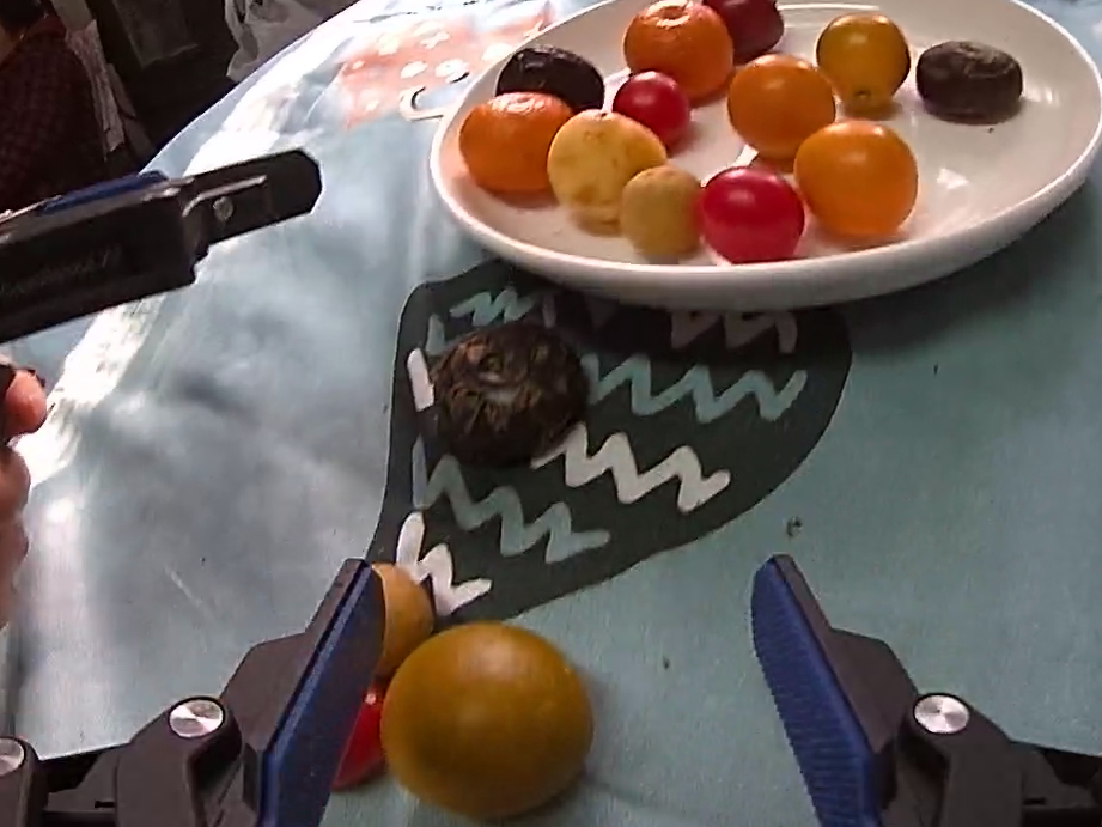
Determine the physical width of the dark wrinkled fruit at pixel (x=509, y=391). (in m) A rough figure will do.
roughly 0.04 metres
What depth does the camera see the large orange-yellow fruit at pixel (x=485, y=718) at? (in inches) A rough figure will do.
roughly 5 inches
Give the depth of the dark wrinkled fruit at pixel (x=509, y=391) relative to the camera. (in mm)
roughly 192 millimetres
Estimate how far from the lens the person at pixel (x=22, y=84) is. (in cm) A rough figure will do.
roughly 137 centimetres
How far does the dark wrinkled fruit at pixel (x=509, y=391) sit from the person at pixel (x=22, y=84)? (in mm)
roughly 1974 millimetres
